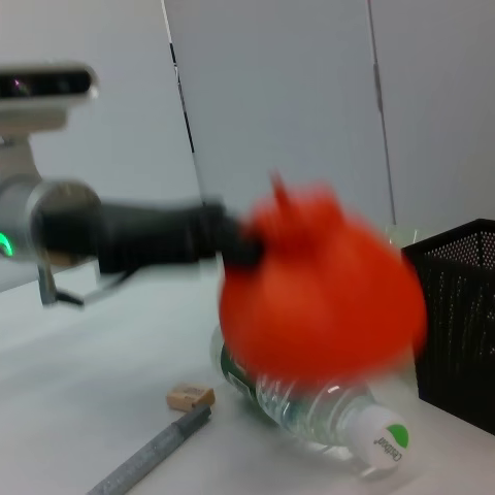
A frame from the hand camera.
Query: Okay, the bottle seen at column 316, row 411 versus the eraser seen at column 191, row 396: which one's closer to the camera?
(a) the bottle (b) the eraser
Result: (a) the bottle
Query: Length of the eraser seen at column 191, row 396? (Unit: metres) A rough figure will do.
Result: 0.04 metres.
